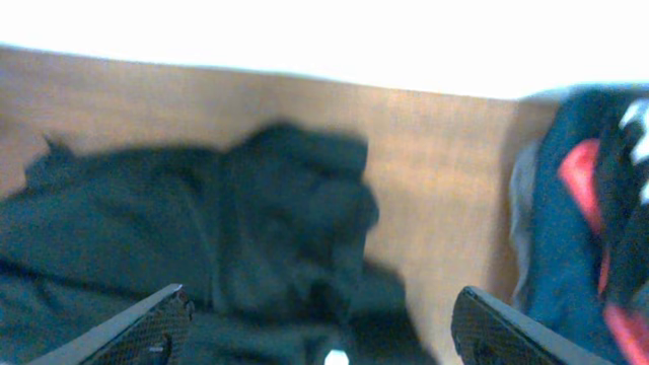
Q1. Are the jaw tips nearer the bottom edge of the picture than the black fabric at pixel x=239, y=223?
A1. Yes.

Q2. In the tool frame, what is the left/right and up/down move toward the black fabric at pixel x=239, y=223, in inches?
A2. The in-plane displacement from the gripper axis to the black fabric at pixel x=239, y=223 amounts to 3.9 inches to the left and 5.5 inches down.

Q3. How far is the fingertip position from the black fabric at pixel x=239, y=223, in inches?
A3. The distance from the fingertips to the black fabric at pixel x=239, y=223 is 12.5 inches.

